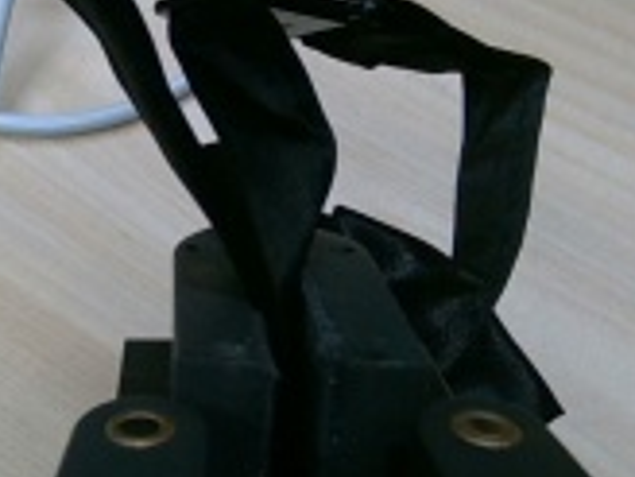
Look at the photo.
the black strap seen at (249, 71)/the spot at (52, 447) closer to camera	black strap seen at (249, 71)
spatial distance the spot at (56, 118) to the black strap seen at (249, 71) (mm)	151
depth of the spot at (354, 300) (mm)	91
depth of the spot at (5, 378) (mm)	205
range to the spot at (129, 269) (mm)	219
the spot at (218, 168) z-depth (mm)	91
the spot at (56, 118) z-depth (mm)	226
